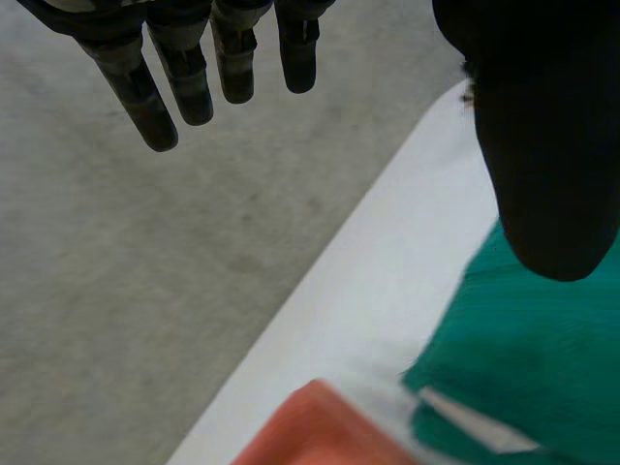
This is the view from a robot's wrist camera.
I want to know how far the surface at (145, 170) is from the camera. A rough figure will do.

~0.62 meters

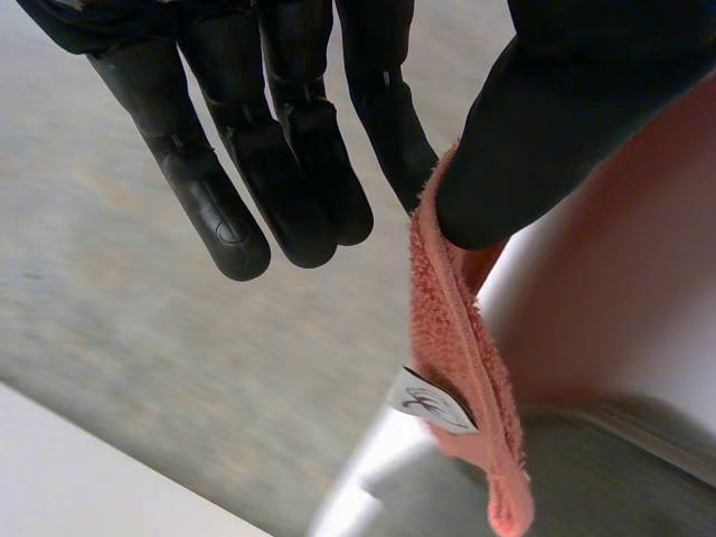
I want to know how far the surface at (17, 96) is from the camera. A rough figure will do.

~0.52 meters

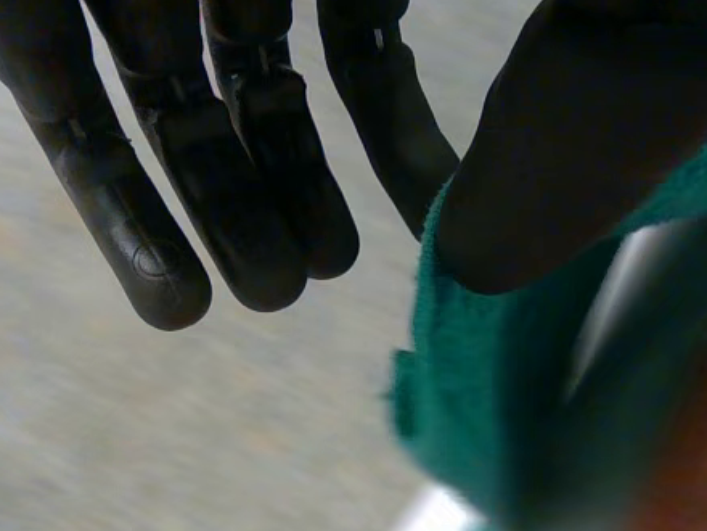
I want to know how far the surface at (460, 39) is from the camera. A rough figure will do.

~0.61 meters

